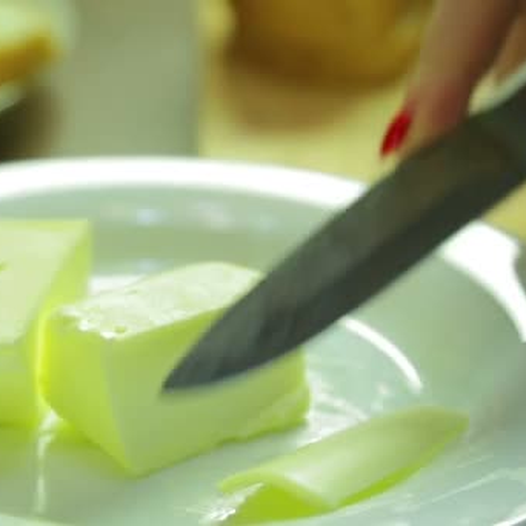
Between the knife located at (391,228) and the spot at pixel (214,286), the distance is 56 mm.
Between the block of butter located at (140,359) and the spot at pixel (272,428), the distance is 39 mm.
In camera coordinates, the block of butter located at (140,359) has a depth of 441 mm.
From the viewpoint of this photo, the spot at pixel (214,286) is 464 mm away.
From the viewpoint of this photo, the knife is 426 mm away.
The spot at pixel (117,436) lies at roughly 438 mm from the camera.
